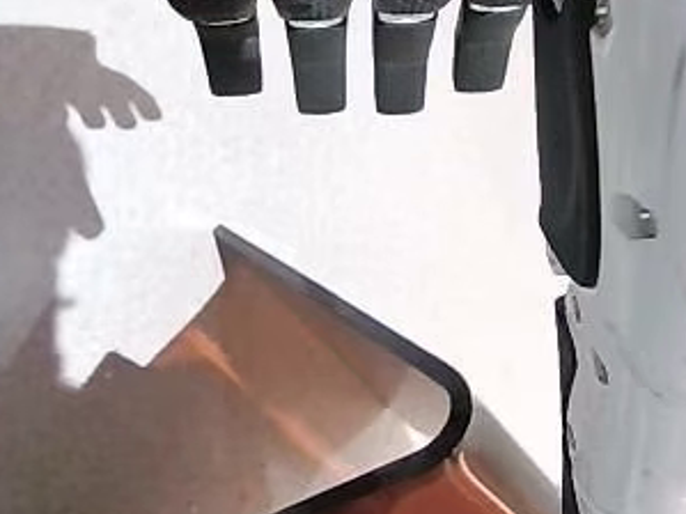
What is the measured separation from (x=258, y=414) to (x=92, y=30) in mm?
331

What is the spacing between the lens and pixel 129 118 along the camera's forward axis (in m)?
0.55

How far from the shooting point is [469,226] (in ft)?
2.46

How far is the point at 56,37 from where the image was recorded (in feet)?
1.69

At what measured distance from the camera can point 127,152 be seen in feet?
1.81

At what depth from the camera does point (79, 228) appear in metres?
0.54

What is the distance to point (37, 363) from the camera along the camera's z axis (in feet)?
1.76

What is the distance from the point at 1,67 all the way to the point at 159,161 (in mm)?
128

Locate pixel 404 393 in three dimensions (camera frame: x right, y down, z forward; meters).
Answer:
(0.028, 0.059, 0.339)

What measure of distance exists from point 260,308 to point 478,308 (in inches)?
9.73

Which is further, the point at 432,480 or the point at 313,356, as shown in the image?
the point at 313,356

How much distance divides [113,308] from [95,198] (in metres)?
0.08

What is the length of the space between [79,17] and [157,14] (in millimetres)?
58

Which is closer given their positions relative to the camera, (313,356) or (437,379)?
(437,379)

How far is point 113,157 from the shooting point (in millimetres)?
548

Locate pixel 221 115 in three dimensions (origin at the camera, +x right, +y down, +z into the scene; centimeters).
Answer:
(-9.7, -11.4, 59.0)

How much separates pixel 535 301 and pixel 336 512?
544 mm

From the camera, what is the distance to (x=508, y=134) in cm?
76.8

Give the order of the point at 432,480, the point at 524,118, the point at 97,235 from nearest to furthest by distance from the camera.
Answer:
the point at 432,480 < the point at 97,235 < the point at 524,118

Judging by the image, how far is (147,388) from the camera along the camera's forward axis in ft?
1.91

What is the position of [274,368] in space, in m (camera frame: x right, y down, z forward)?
(-0.057, 0.091, 0.642)

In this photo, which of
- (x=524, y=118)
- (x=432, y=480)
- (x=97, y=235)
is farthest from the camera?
(x=524, y=118)
